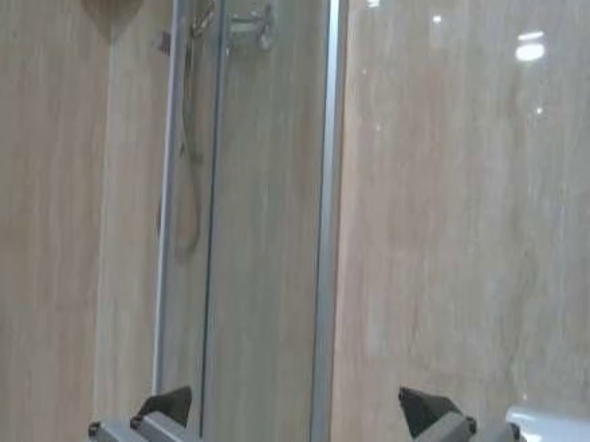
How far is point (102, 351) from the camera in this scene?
1.384 metres

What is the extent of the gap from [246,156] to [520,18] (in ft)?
1.751

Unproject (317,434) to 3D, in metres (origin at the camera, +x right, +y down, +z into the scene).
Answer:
(0.049, 0.356, 0.956)

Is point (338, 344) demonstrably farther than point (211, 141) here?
Yes

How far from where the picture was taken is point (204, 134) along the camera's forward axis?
67.9 cm

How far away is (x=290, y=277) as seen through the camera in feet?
3.335

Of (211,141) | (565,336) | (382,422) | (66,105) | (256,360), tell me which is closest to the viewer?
(211,141)

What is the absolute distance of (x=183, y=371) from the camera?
650mm

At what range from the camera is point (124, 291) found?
1.352 metres

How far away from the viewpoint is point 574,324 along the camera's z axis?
0.737m

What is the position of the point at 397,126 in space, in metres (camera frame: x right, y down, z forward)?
(0.209, -0.144, 0.917)

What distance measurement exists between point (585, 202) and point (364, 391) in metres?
0.474

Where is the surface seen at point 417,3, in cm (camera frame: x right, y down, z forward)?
(24.7, -32.9, 91.7)

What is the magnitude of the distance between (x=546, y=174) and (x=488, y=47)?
207mm

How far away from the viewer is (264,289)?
0.972m

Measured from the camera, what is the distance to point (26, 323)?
48.28 inches

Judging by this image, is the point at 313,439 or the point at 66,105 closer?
the point at 313,439

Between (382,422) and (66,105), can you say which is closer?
(382,422)

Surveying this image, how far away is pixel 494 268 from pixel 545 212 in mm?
108

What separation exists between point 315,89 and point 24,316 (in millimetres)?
960

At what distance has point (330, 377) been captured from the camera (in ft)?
3.137

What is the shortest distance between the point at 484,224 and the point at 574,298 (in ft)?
0.548

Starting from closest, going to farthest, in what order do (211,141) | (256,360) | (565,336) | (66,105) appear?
(211,141) < (565,336) < (256,360) < (66,105)
